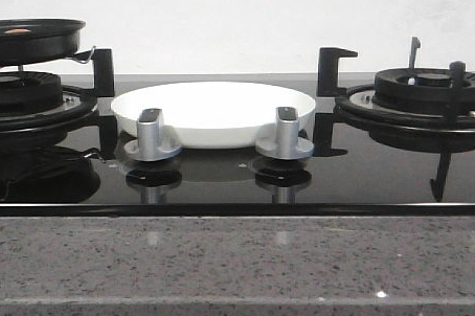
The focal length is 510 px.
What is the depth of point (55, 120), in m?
0.474
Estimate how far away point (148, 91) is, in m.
0.525
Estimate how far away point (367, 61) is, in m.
0.776
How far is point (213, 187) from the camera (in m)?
0.861
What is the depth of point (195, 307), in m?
0.234
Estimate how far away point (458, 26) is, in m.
0.756
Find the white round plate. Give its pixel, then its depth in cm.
(250, 106), 53.7 cm
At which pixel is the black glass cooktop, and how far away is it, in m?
(186, 145), 0.397 m
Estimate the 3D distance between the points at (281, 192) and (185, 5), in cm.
49.5
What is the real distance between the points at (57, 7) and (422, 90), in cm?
54.2
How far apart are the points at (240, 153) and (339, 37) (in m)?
0.456
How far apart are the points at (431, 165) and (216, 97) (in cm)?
46.5
